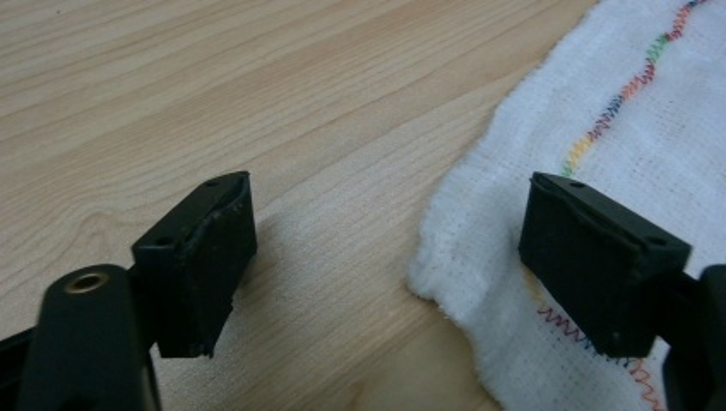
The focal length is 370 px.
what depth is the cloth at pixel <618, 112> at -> 5 in
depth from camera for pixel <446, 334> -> 4 in
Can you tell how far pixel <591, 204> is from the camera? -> 3 in
